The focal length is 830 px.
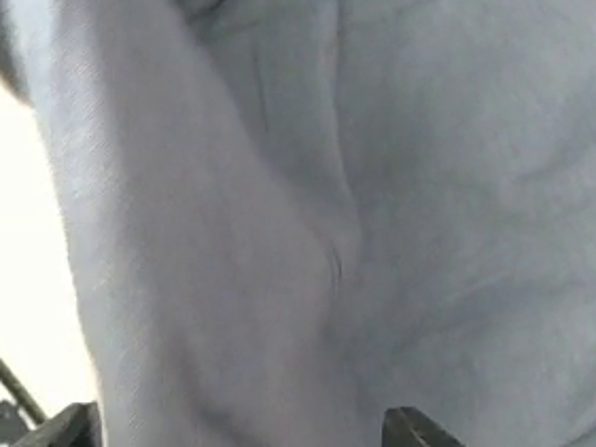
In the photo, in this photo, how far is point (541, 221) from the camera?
443mm

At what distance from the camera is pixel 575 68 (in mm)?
449

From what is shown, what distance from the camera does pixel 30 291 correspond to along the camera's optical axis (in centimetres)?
50.3

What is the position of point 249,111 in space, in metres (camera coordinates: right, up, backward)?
(-0.027, 0.061, -0.462)

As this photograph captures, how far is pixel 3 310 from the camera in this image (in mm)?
502

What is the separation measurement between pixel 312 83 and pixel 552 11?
135 mm

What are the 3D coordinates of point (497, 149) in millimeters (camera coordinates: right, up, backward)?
(104, 38, -442)

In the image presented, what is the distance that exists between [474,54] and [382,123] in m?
0.062

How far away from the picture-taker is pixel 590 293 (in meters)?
0.437

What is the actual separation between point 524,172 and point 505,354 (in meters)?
0.095

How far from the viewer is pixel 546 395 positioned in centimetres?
41.7

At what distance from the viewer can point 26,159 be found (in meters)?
0.533

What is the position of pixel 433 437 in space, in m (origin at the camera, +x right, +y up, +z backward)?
(0.020, -0.031, -0.119)

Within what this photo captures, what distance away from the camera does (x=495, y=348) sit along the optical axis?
16.90 inches

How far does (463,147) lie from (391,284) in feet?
0.275

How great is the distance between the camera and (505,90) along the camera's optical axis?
1.483 feet
